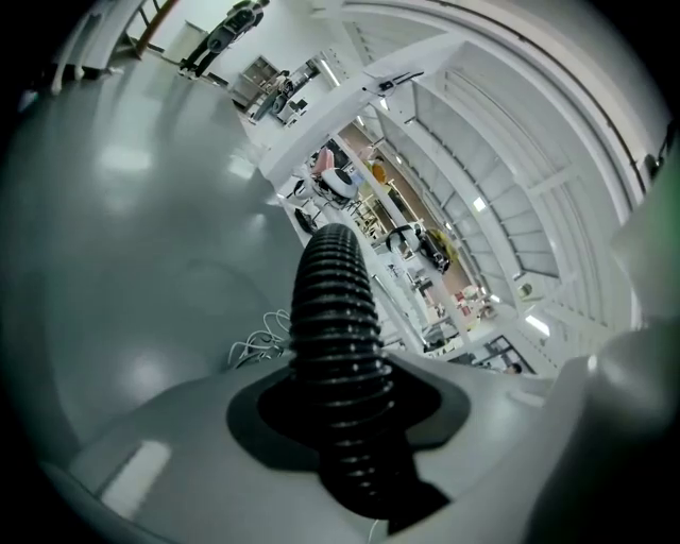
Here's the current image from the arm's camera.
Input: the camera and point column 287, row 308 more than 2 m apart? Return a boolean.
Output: false
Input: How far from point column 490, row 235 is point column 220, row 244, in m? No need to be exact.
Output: ~1.47 m
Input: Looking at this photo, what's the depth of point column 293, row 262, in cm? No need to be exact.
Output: ~106 cm
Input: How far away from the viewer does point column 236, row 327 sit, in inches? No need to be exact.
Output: ~22 in
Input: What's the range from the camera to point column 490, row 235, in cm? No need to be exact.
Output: ~75 cm
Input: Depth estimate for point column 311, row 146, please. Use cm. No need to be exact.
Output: ~114 cm
